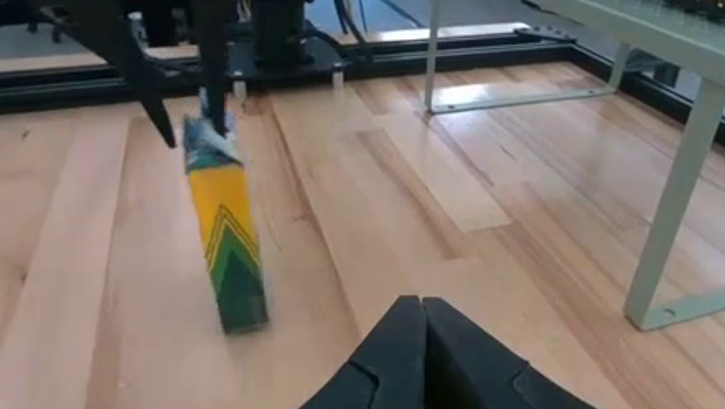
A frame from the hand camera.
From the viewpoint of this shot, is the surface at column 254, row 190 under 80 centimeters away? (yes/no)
yes
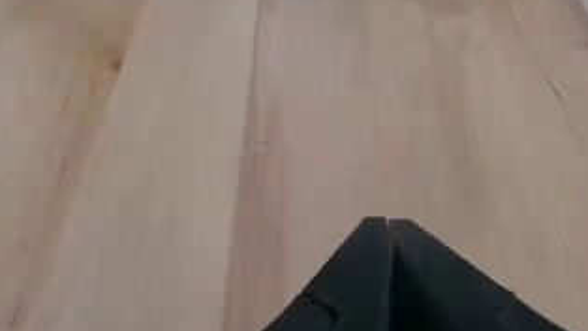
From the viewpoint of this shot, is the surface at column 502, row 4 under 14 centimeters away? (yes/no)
no
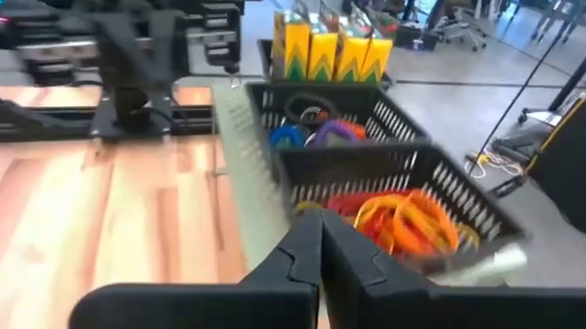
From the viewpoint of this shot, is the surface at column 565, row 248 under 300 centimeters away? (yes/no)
yes
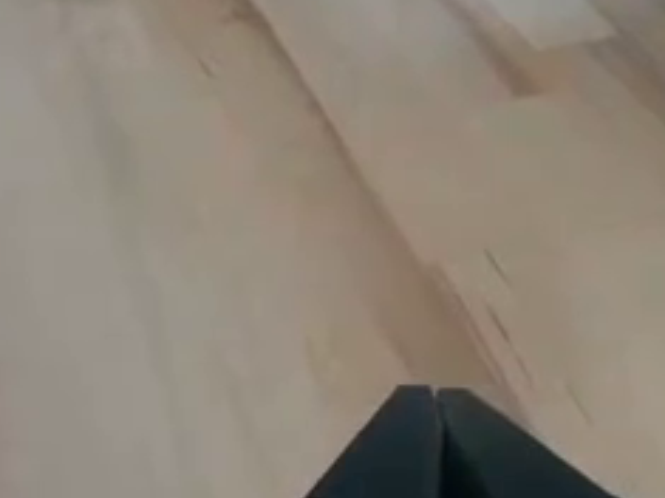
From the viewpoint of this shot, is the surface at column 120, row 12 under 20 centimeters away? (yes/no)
no
